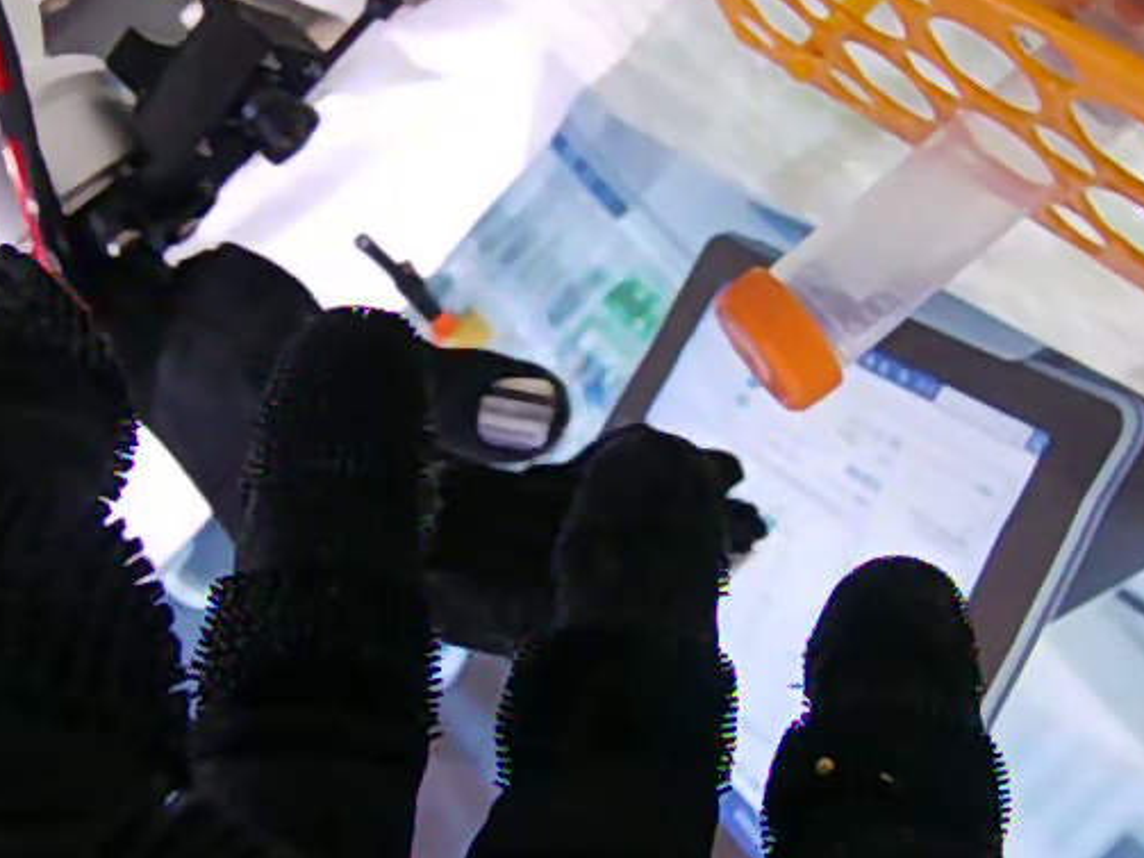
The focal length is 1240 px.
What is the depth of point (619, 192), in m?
1.151
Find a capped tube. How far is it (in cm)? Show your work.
Position in the image: (856, 278)
Edges: (747, 368), (991, 152)
Span in pixels = √((991 - 747)² + (368 - 152)²) = 326 px
Real span ≈ 7.7 cm
Depth = focal length × real span / span in pixels = 1240 × 7.7 / 326 = 29.3 cm
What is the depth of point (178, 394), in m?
0.311
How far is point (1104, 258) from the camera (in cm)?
31.2
